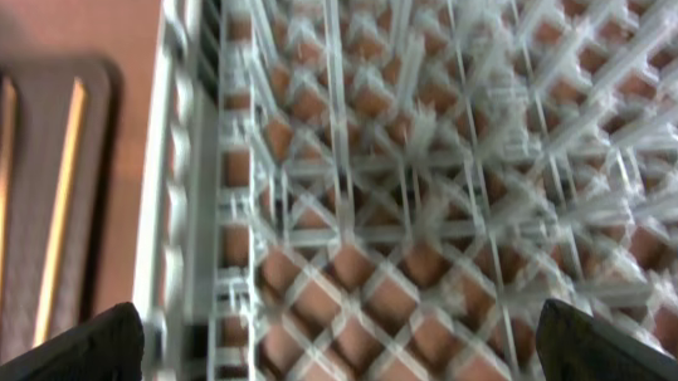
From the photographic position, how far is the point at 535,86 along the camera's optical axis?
32.2 cm

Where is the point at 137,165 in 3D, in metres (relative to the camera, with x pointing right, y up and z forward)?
(-0.169, 0.021, 0.338)

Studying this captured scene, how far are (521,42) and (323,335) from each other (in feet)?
0.937

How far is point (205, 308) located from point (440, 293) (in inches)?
6.43

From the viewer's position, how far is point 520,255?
0.967ft

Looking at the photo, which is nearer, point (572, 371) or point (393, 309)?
point (572, 371)

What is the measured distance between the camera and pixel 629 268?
0.280 meters

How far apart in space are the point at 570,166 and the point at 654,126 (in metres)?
0.057

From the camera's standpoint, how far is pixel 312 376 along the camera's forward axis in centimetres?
28.3

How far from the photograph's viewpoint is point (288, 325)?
0.940 feet

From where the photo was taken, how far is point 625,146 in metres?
0.306

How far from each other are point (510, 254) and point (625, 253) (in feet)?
0.254

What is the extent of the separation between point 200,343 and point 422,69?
269 mm

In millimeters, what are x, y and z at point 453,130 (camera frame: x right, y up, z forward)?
(91, 48, 326)

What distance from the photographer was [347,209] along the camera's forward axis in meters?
0.306

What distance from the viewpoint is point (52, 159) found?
339mm

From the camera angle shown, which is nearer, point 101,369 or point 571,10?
point 101,369

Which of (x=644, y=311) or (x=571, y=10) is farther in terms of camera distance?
(x=571, y=10)

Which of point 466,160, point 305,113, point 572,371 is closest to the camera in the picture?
point 572,371

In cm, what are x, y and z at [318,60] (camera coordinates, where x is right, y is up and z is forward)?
(-1.7, 11.3, 35.4)

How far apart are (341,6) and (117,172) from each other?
0.242m

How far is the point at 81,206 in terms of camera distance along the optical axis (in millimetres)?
323

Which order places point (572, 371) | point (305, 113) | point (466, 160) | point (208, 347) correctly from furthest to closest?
point (305, 113) → point (466, 160) → point (208, 347) → point (572, 371)
